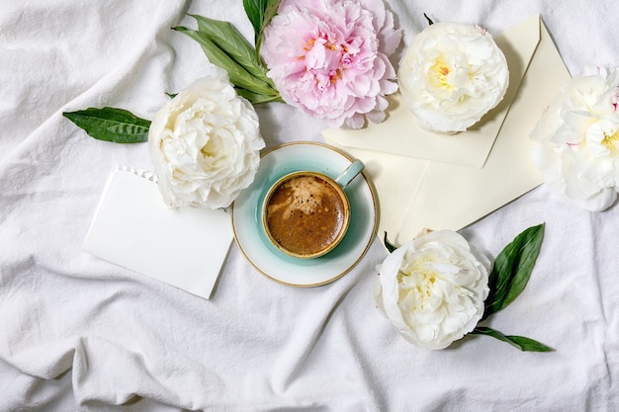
Is the blue saucer at (260, 239) small enough across to fit a 8.8 centimetres opening? (Y/N)
N.
Give me the direct distance from the white rose-like bloom at (205, 143) to the espresso coffee cup at (309, 211).
10.5 centimetres.
What's the actual width across the espresso coffee cup at (309, 211)?
7.2 centimetres.
How wide should I open the fingers to get around the white rose-like bloom at (205, 143)?
9.0 centimetres.
How far does the envelope flap at (447, 145) extend at its longest?
18.9 centimetres.
Tell me how long the cream envelope at (463, 162) is, end to end.
20.0 centimetres.
